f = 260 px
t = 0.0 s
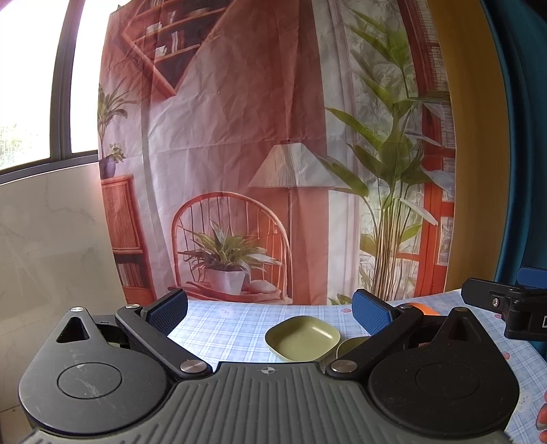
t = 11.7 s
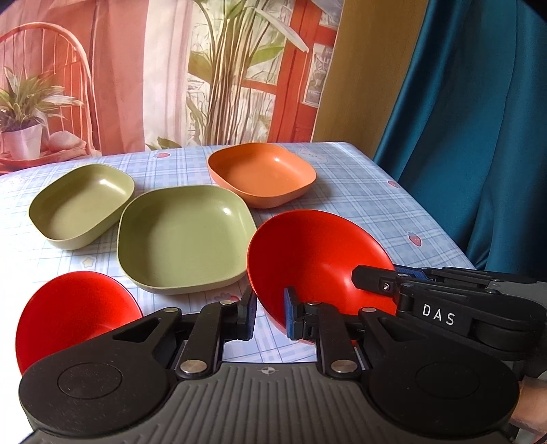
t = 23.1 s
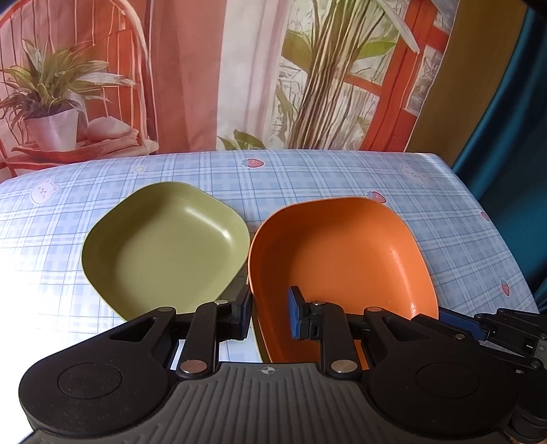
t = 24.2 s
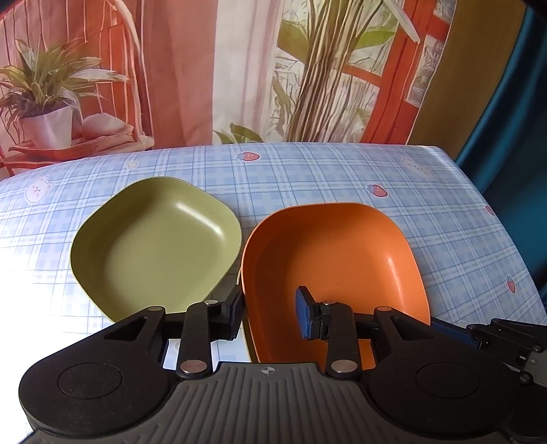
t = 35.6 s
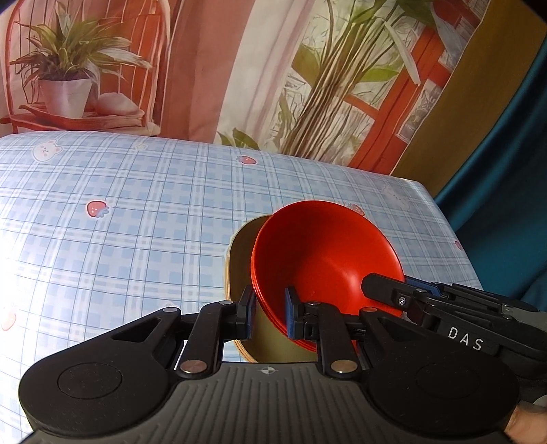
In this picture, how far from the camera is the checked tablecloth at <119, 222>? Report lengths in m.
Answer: 0.224 m.
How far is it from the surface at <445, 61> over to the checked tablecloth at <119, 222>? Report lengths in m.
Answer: 0.563 m.
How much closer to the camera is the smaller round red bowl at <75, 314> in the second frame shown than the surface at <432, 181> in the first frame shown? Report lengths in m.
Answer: 0.407 m.
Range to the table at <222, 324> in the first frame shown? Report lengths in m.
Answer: 0.626 m.
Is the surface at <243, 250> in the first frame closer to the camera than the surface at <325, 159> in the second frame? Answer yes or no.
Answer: No.
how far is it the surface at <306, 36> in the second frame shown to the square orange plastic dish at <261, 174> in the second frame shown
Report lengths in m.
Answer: 0.304 m.
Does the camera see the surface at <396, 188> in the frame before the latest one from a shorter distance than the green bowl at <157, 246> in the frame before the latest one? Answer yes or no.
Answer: No.
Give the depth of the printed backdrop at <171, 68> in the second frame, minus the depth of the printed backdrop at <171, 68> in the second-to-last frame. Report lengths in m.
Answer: 0.085 m.
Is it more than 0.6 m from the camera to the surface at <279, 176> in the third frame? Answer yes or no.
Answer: No.
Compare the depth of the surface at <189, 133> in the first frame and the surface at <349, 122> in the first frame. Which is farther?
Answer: The surface at <189, 133> in the first frame.
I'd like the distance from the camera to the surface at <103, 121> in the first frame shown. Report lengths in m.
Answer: 0.757 m.
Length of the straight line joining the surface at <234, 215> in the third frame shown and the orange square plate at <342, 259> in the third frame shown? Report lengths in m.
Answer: 0.102 m.
